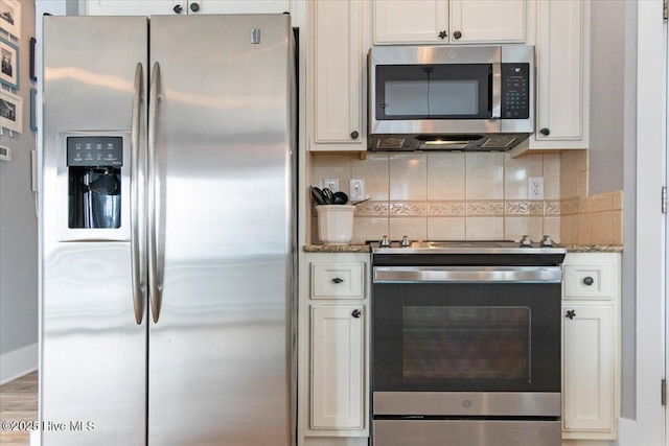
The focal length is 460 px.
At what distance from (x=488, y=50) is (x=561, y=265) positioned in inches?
37.8

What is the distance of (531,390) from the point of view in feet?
5.80

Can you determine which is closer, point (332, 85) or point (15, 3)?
point (332, 85)

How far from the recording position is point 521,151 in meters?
2.25

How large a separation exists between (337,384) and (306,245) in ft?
1.90

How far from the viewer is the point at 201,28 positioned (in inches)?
63.4

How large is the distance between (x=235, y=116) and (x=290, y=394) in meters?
1.00

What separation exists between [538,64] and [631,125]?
498 millimetres

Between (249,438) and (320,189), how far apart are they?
46.2 inches

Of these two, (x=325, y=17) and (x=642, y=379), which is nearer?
(x=642, y=379)

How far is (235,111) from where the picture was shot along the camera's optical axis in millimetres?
1603

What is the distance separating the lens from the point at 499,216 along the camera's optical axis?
242 centimetres

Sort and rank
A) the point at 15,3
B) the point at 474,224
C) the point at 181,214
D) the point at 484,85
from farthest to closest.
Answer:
the point at 15,3 > the point at 474,224 > the point at 484,85 > the point at 181,214

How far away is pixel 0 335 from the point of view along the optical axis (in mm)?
2799

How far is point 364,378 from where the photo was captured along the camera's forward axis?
6.13 ft

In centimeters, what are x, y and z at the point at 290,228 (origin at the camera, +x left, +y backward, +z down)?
(16, -161, 2)

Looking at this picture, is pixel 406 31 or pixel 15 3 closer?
pixel 406 31

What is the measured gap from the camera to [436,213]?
242 centimetres

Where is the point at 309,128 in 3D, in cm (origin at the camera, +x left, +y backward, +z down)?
(11, -211, -43)

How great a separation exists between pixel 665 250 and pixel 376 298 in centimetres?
113

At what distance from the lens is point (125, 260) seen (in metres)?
1.61

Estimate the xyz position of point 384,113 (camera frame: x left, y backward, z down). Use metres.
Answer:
(-0.22, -2.02, -0.48)

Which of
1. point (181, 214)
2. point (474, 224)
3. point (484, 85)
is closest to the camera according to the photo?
point (181, 214)
